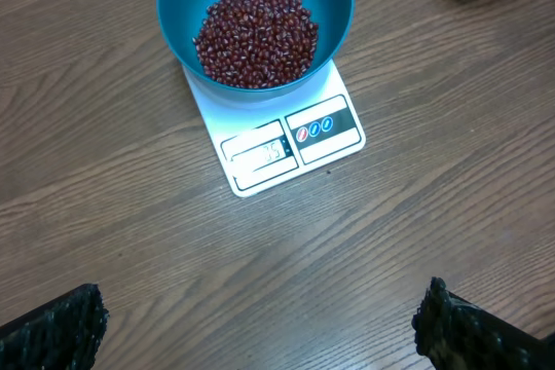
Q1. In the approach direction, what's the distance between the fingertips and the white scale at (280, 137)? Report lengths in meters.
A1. 0.268

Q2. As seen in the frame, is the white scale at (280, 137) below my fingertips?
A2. no

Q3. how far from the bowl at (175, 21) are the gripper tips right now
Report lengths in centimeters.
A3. 29.0

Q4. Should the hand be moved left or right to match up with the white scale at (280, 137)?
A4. right

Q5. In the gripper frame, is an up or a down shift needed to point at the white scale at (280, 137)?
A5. down

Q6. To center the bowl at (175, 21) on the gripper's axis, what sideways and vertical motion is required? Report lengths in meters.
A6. left: 0.085 and up: 0.074

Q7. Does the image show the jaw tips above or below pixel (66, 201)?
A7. below

